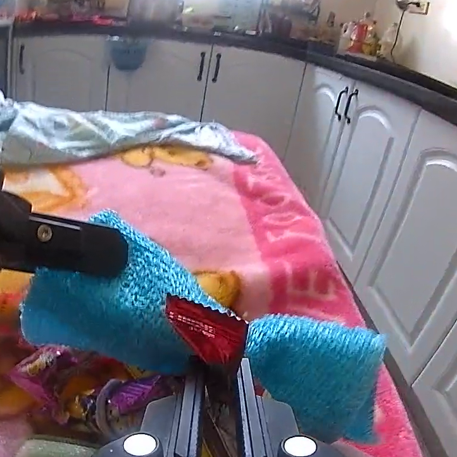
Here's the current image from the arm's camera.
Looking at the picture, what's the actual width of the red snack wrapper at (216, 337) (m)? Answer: 0.014
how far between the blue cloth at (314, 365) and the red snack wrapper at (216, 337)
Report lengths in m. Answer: 0.056
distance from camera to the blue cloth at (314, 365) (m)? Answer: 0.148
